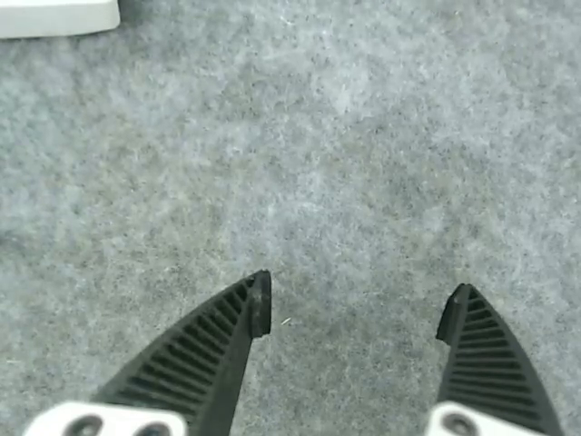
In the real scene, the spot at pixel (297,131) and the spot at pixel (469,227) are separated by 8 cm, point to point.
The Euclidean distance from the spot at pixel (352,419) to the spot at pixel (221,317) measures 8 cm.
Seen from the camera, the spot at pixel (64,282) lies at a depth of 14 cm.
